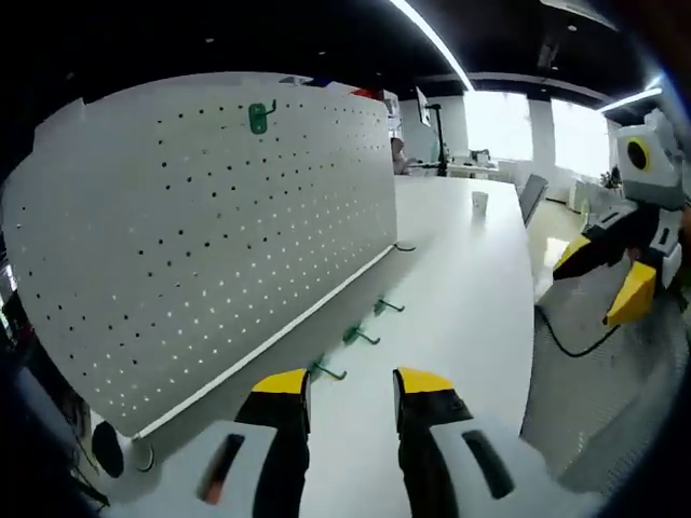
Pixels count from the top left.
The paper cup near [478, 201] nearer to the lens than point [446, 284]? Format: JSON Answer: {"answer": false}
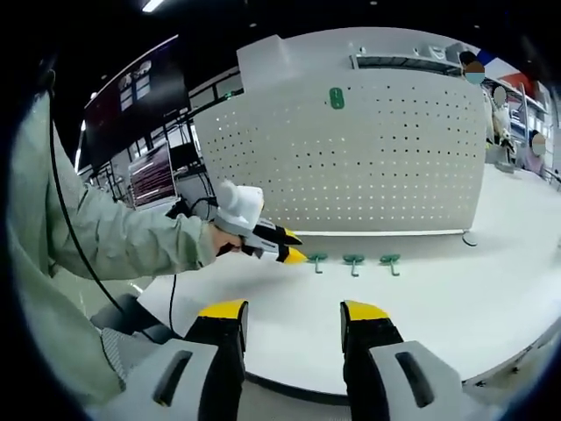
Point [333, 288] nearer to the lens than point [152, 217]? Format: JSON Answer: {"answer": false}
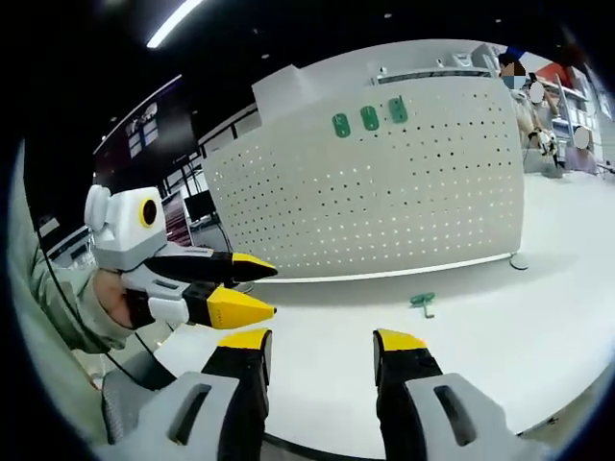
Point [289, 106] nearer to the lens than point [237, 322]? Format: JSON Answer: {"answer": false}
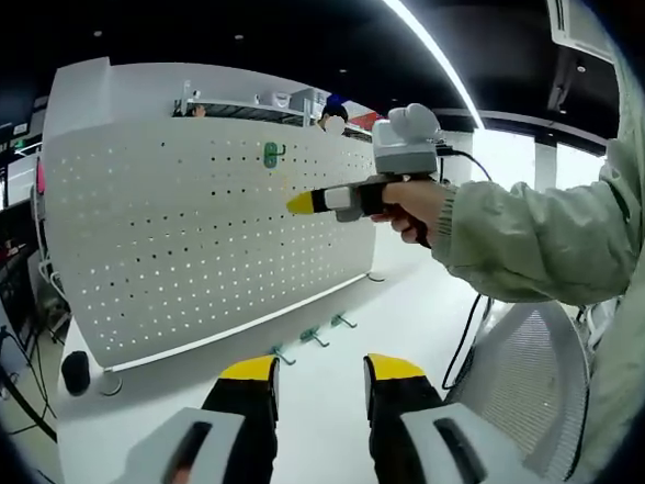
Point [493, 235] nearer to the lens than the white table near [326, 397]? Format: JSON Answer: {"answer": true}
